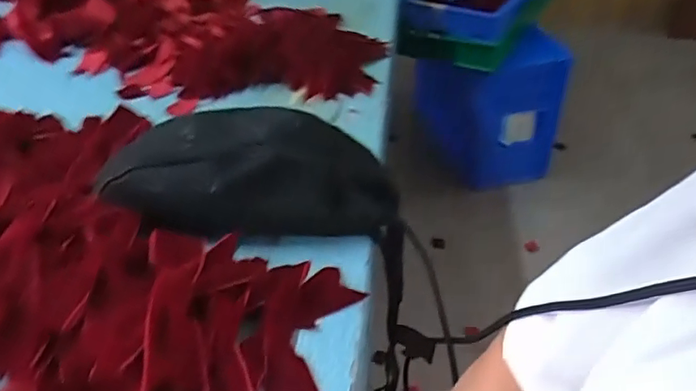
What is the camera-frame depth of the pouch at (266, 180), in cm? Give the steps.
Edge pixels: (95, 180), (389, 177)
Real size across the line of sight ≈ 28.3 cm
Apparent size = √((389 − 95)² + (180 − 177)²) = 294 px
Focal length ≈ 560 px
Distance from the camera = focal length × real size ÷ apparent size = 560 × 28.3 ÷ 294 = 53.9 cm
